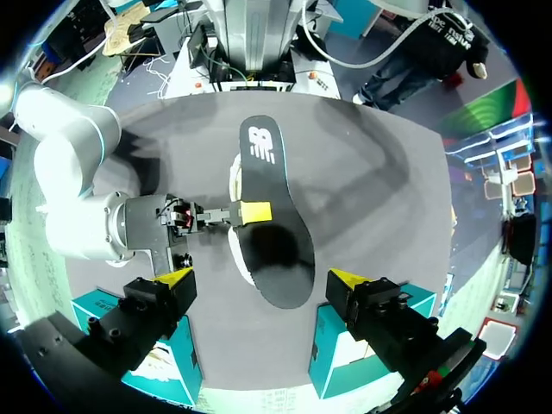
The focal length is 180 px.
Would you say the spot at pixel (x=236, y=211) lies more than 30 centimeters from where the camera is? Yes or no? -> no
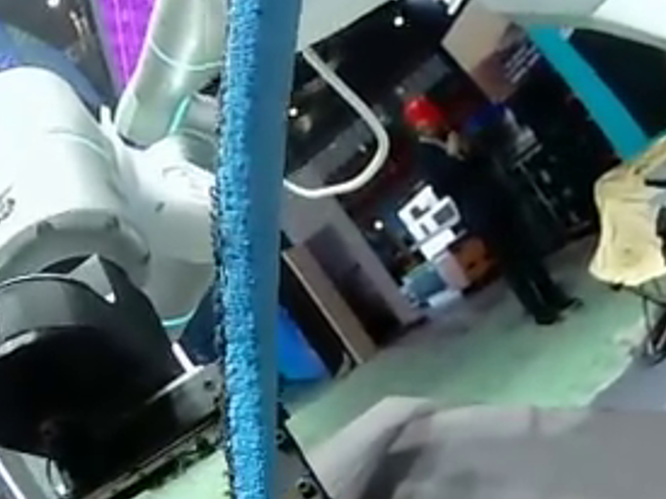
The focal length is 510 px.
Would you say the spot at pixel (x=471, y=485) lies more than 80 centimeters from where the camera is? Yes or no? -> no
